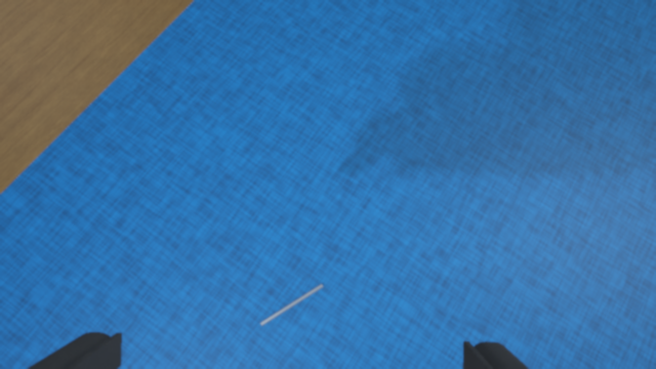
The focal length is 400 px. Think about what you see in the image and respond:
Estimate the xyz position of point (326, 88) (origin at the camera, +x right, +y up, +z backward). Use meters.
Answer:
(-0.002, 0.103, -0.430)

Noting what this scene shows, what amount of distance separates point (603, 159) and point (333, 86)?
29.6cm

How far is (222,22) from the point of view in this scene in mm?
447

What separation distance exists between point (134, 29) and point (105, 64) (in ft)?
0.562

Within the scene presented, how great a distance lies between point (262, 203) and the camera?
0.389 m

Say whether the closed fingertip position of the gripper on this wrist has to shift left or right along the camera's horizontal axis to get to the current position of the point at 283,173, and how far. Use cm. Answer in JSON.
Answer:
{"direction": "left", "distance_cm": 3.3}

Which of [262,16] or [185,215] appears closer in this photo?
[185,215]

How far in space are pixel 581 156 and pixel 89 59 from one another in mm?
1550

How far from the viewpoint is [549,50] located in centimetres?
46.1

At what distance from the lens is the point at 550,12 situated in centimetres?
47.7

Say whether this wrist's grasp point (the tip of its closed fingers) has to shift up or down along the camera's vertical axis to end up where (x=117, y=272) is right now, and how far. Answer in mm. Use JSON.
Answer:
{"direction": "down", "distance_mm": 27}

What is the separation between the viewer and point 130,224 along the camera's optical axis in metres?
0.376

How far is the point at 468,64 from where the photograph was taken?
1.474 feet

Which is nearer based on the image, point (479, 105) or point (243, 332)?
point (243, 332)

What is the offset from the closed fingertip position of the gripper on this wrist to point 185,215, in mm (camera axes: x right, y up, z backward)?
(-125, 23, -256)

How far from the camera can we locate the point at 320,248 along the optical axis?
1.245 ft

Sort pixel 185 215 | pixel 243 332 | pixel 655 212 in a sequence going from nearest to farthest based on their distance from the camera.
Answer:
pixel 243 332 → pixel 185 215 → pixel 655 212

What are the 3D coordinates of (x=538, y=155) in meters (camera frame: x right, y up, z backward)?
(0.222, 0.031, -0.421)

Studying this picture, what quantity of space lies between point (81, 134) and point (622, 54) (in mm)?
600

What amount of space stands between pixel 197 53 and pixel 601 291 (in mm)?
474

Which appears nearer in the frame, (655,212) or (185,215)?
(185,215)

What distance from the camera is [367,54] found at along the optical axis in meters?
0.445

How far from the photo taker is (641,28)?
1.567 ft

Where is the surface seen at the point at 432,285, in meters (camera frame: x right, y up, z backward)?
(0.098, -0.095, -0.375)

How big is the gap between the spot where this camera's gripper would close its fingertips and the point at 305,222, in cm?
26.1

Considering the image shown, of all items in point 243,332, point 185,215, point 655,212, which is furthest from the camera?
point 655,212

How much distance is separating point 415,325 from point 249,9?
1.241ft
